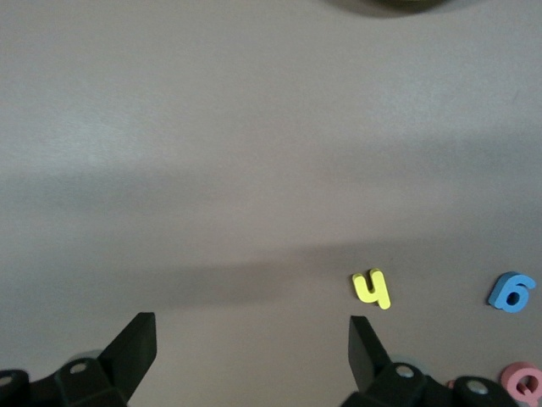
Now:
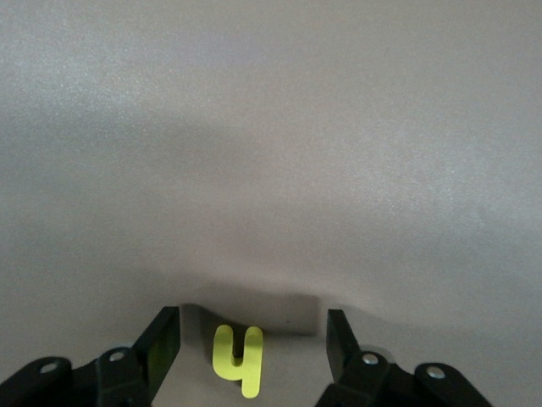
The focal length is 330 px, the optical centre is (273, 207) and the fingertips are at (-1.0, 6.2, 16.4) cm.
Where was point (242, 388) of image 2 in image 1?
[380, 304]
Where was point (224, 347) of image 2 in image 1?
[361, 284]
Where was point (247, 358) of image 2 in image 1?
[377, 286]
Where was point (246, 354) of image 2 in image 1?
[375, 285]
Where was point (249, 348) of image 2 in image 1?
[376, 280]
